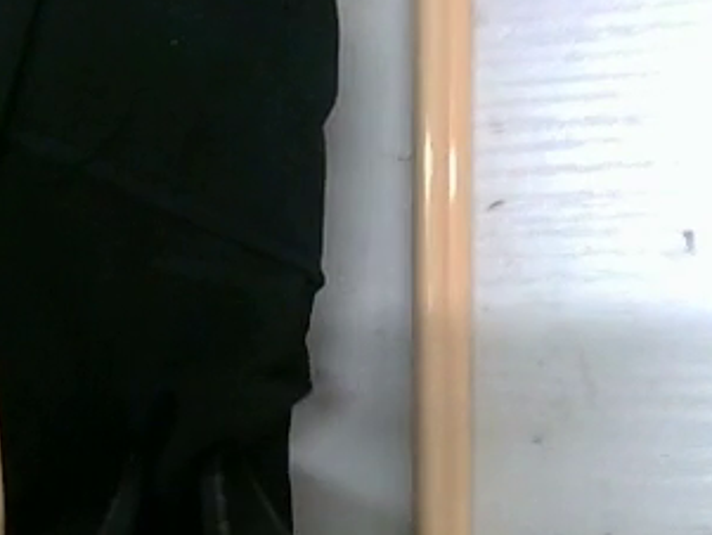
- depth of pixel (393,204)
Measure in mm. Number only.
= 156
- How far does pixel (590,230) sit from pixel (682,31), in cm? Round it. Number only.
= 3
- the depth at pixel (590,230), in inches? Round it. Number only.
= 6
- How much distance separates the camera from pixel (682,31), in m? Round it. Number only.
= 0.14
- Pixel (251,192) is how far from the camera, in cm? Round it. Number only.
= 14
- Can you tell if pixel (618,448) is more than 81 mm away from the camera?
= yes
